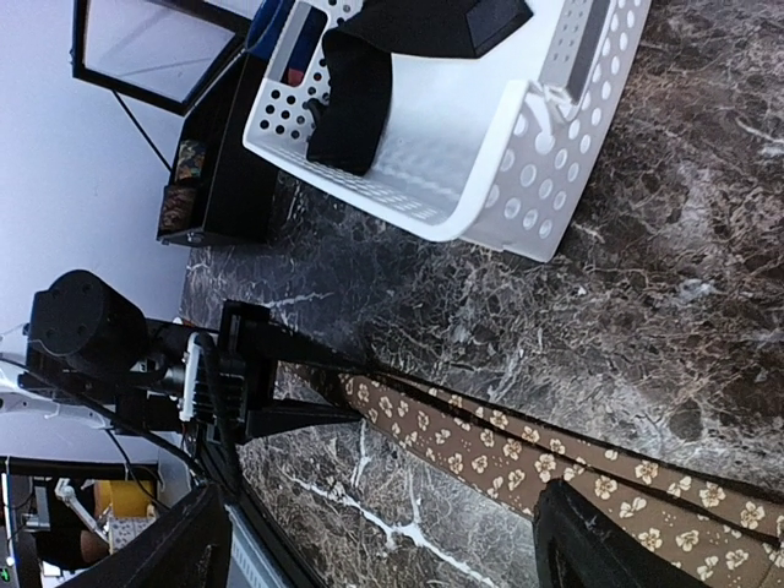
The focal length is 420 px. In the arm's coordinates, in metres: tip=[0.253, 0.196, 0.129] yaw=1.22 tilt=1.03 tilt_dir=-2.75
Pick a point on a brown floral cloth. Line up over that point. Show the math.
Brown floral cloth: at (714, 526)
Going straight down, the gripper lands at: (578, 446)
Gap right in the image ≈ 0.066 m
Gap up in the image ≈ -0.035 m
Image right, in the arm's axes = (cos(yaw), sin(yaw)) = (cos(1.22), sin(1.22)) = (0.344, 0.939)
Image up, in the arm's axes = (-sin(yaw), cos(yaw)) = (-0.939, 0.344)
Move = gap right × image right + gap up × image up = 0.066 × (0.344, 0.939) + (-0.035) × (-0.939, 0.344) = (0.056, 0.050) m
New position = tip + move = (0.253, 0.196) + (0.056, 0.050) = (0.309, 0.246) m
Length of the move = √(0.056² + 0.050²) = 0.075 m
Lined up already (within 0.02 m)? 0.075 ≥ 0.02, so no
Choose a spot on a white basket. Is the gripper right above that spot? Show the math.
White basket: at (488, 150)
Going straight down, the gripper lands at: (578, 446)
Gap right in the image ≈ 0.013 m (measured parallel to the ground, though from here the point appears left of the landing spot)
Gap up in the image ≈ 0.107 m
Image right, in the arm's axes = (cos(yaw), sin(yaw)) = (cos(1.22), sin(1.22)) = (0.344, 0.939)
Image up, in the arm's axes = (-sin(yaw), cos(yaw)) = (-0.939, 0.344)
Move = gap right × image right + gap up × image up = 0.013 × (0.344, 0.939) + 0.107 × (-0.939, 0.344) = (-0.096, 0.049) m
New position = tip + move = (0.253, 0.196) + (-0.096, 0.049) = (0.157, 0.245) m
Length of the move = √((-0.096)² + 0.049²) = 0.108 m
Lined up (within 0.02 m)? 0.108 ≥ 0.02, so no
